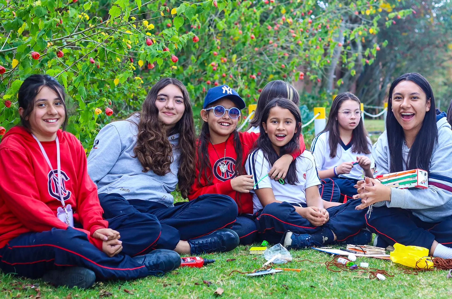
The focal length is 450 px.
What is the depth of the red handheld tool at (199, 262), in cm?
312.3
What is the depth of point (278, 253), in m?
3.232
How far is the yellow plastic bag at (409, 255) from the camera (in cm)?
310.9
